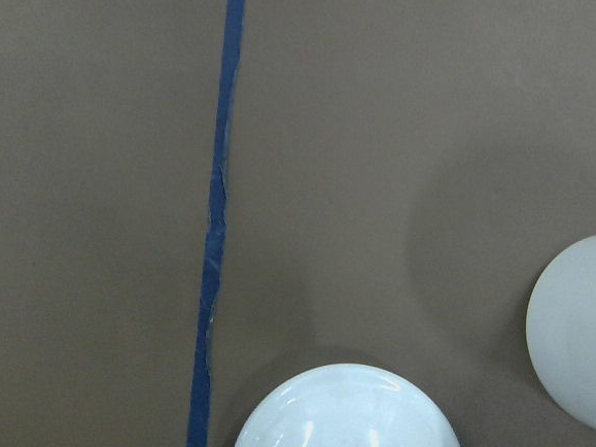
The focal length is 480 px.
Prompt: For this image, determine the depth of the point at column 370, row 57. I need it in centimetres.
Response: 24.8 centimetres from the camera.

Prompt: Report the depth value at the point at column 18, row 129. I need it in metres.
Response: Depth: 0.241 metres.

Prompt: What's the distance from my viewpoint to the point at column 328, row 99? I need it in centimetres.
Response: Somewhere near 24.6 centimetres.

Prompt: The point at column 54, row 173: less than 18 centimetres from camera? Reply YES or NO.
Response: NO

